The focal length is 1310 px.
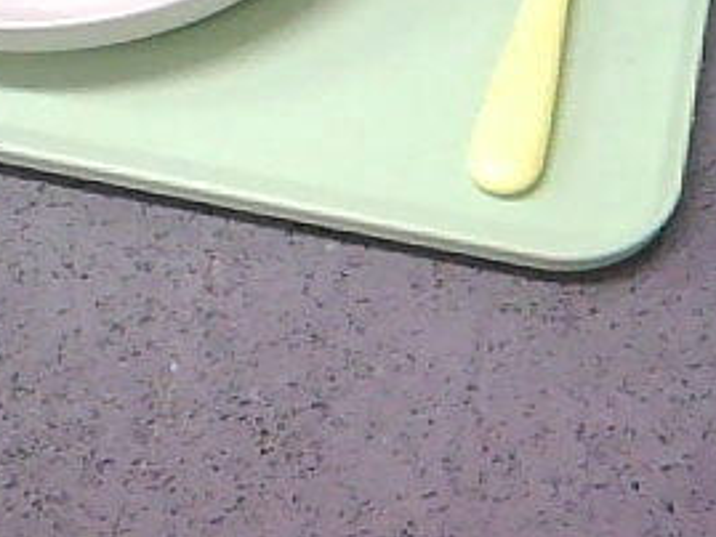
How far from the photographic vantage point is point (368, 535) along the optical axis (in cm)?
32.6

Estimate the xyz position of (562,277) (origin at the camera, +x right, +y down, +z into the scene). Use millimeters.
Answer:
(58, 3, 373)

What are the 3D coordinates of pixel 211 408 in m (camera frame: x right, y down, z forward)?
(-0.039, 0.037, 0.347)

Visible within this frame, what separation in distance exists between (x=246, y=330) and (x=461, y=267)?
0.065 meters

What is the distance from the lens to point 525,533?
0.327 m

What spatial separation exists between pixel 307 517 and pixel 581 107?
159 mm

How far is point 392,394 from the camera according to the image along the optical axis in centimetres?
35.1

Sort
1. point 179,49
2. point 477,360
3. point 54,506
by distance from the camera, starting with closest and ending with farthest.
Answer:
point 54,506 → point 477,360 → point 179,49

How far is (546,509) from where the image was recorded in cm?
33.1

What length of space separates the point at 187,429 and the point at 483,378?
0.264 ft

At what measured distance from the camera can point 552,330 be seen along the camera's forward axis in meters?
0.363

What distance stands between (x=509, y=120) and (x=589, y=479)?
0.117m

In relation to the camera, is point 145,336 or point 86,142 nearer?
point 145,336

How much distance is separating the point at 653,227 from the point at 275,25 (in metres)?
0.141

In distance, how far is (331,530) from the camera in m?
0.327

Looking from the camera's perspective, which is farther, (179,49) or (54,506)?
(179,49)

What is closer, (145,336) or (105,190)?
(145,336)

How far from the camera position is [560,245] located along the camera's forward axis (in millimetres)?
373

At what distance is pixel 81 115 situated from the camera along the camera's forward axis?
404 millimetres

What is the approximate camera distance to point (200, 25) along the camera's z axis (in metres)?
0.426

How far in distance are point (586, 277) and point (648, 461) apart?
0.059 m

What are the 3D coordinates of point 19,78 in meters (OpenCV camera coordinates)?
(-0.105, -0.059, 0.413)

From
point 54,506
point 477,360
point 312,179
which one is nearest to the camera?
point 54,506
